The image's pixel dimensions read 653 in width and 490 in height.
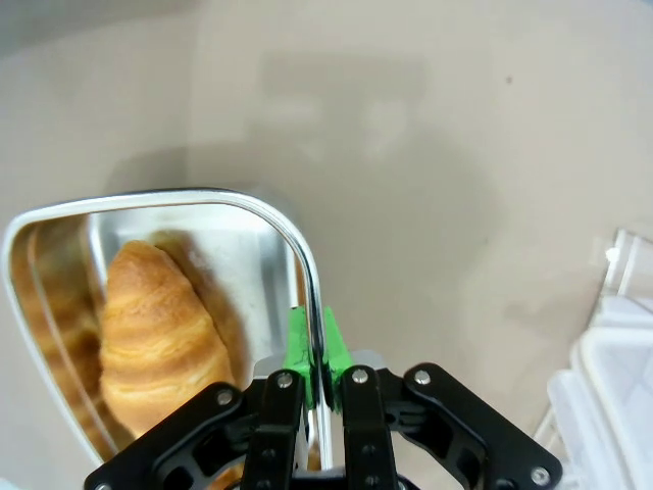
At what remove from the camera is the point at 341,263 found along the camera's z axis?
0.641 ft

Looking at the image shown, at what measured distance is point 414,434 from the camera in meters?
0.102

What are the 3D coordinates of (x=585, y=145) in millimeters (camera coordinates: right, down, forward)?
(148, -61, 170)

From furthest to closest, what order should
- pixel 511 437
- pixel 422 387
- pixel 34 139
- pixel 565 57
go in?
pixel 34 139
pixel 565 57
pixel 422 387
pixel 511 437

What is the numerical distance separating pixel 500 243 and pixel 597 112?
10.1cm

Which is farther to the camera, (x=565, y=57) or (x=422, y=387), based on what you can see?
(x=565, y=57)

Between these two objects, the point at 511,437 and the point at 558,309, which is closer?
the point at 511,437

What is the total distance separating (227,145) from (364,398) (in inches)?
5.46

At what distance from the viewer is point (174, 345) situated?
164 mm

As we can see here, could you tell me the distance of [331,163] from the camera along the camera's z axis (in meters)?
0.180

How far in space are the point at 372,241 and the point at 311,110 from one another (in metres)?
0.073

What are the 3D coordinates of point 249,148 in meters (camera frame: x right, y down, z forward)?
(-0.038, -0.052, 0.178)

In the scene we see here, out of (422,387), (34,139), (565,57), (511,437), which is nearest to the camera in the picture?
(511,437)

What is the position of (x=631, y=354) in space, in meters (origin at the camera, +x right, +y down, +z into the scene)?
(0.181, 0.061, 0.161)

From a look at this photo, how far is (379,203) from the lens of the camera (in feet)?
0.608

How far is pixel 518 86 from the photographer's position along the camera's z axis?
164mm

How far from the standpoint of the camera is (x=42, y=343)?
6.02 inches

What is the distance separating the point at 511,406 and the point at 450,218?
14.7cm

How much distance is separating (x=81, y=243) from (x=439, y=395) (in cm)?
19.3

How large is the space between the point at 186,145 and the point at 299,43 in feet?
0.254

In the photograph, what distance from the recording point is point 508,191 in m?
0.181

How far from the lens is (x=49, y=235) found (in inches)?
6.19

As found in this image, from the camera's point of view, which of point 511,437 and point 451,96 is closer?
point 511,437
